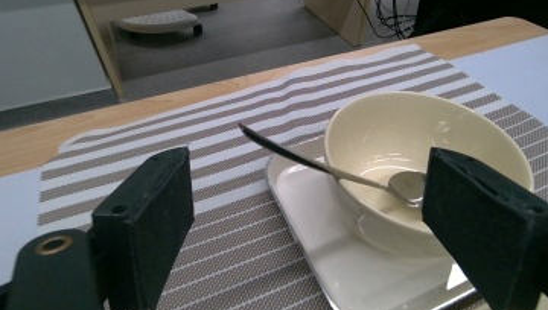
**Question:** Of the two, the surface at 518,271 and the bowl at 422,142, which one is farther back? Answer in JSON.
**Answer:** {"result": "bowl at 422,142"}

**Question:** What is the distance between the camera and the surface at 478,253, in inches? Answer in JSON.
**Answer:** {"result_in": 3.0}

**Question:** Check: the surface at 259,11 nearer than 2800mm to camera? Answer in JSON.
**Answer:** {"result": true}

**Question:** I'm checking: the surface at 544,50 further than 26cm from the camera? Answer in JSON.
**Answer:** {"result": true}

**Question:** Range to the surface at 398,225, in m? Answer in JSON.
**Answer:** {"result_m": 0.164}

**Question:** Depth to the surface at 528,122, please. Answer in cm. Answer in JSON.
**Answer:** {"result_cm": 32.2}

